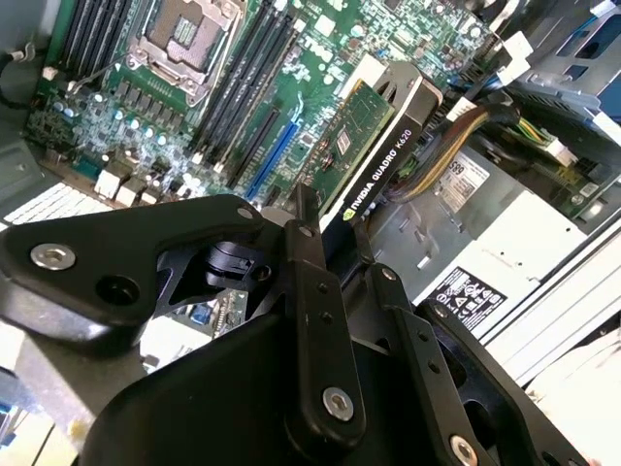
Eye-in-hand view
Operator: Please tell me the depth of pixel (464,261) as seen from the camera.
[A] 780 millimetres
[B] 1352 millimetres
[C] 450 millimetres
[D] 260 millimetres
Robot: [D]
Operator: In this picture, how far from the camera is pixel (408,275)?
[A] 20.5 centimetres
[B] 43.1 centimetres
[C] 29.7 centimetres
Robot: [C]
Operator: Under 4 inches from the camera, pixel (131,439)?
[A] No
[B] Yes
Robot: [B]
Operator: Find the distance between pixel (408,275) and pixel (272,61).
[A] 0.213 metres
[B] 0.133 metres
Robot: [A]
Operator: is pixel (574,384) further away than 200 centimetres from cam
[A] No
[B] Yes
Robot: [A]
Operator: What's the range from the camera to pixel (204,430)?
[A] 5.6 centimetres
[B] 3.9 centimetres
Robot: [A]
